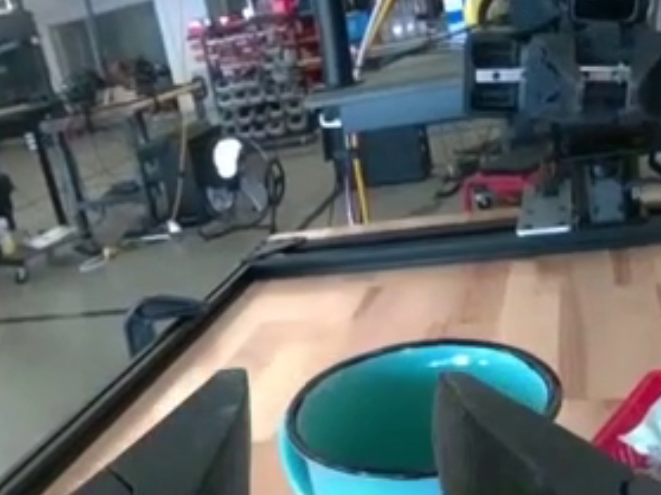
1. How far does the cup at (399, 489) lie from the point of view of this shot? Use meters.
0.28
2. How far does the spot at pixel (524, 126) lie from the point of view of this shot? Use meters.
0.57
3. How far does the spot at pixel (34, 195) lie from the point of view of this shot? Use meters.
4.73
4. How far does the spot at pixel (15, 418) lie from the point of view of this shot? Use meters.
2.52
5. How far does the spot at pixel (79, 13) lie from the point of view of this shot? Use meters.
4.94
6. How far does the spot at pixel (512, 420) lie from the point of view of this shot? Use meters.
0.09
